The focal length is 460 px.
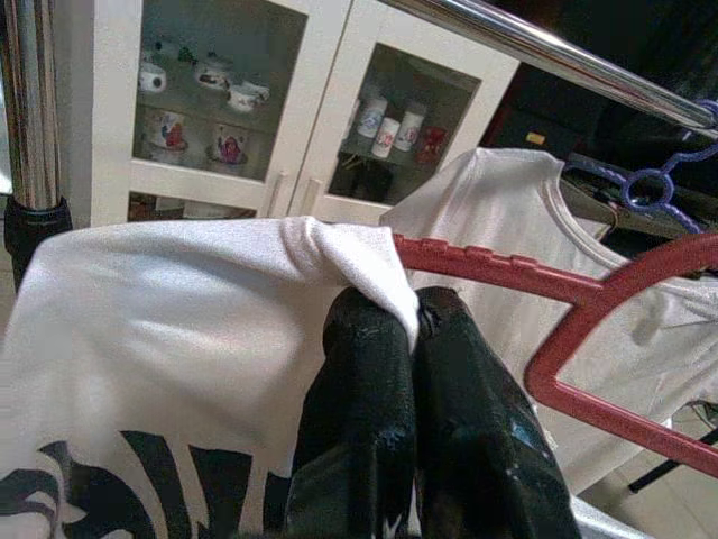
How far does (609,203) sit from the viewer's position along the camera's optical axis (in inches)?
18.89

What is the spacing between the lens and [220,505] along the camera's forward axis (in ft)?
0.47

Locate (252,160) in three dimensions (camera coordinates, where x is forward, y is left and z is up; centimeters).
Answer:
(95.5, 23.3, 23.8)

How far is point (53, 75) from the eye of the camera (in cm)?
22.9

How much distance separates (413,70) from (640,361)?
0.71m

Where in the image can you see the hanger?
(582,327)

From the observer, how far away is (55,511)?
0.16 meters

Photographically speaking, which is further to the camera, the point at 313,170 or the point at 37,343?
the point at 313,170

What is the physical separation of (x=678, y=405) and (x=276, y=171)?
2.367ft

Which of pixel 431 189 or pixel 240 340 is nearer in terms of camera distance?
pixel 240 340

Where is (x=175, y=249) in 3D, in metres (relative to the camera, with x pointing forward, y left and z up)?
(0.102, 0.042, 0.005)

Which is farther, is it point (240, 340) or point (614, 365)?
point (614, 365)

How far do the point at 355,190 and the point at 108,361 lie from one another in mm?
912

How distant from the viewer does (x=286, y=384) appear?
112 millimetres

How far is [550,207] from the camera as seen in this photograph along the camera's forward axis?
1.596 ft

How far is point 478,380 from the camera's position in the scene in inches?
2.62

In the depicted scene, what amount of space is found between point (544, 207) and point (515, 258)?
41.7 cm

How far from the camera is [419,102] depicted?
39.06 inches
